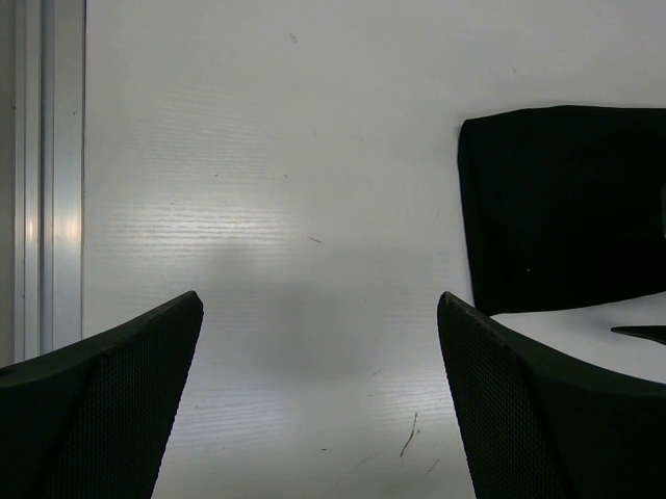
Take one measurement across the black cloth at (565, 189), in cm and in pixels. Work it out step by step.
Actual size: about 19.5 cm
Edges: (559, 107), (574, 306)
Size in pixels = sqrt((574 - 559)^2 + (306 - 107)^2) = 200 px
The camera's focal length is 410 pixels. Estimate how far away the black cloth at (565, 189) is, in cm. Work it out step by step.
Distance from the camera = focal length * actual size / size in pixels = 410 * 19.5 / 200 = 40.0 cm
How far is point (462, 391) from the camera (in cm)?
11.8
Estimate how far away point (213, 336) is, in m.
0.321
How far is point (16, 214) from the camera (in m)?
0.288
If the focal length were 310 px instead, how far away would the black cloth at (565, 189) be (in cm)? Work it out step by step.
Distance from the camera = focal length * actual size / size in pixels = 310 * 19.5 / 200 = 30.2 cm
